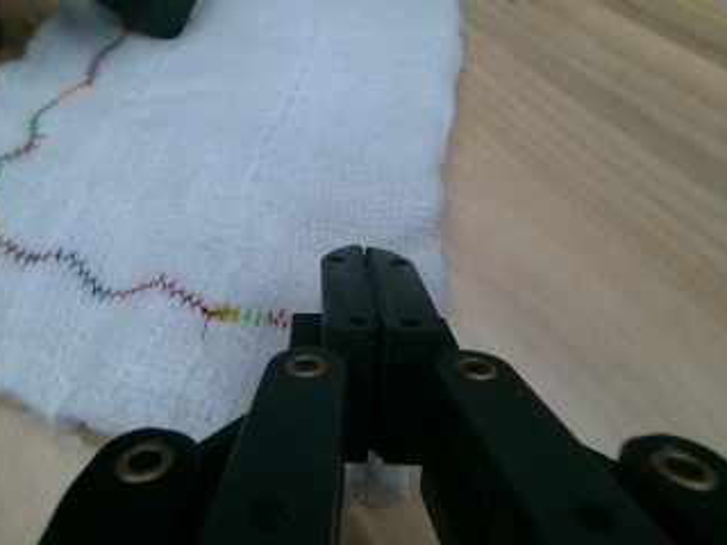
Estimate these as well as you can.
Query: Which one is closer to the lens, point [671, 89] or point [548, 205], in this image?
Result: point [548, 205]
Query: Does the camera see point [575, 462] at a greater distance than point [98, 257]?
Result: no
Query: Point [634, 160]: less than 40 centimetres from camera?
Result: yes
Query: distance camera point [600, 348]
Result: 11.7 centimetres
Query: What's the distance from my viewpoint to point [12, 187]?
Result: 12.2 centimetres
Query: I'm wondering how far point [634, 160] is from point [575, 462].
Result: 11.9 centimetres
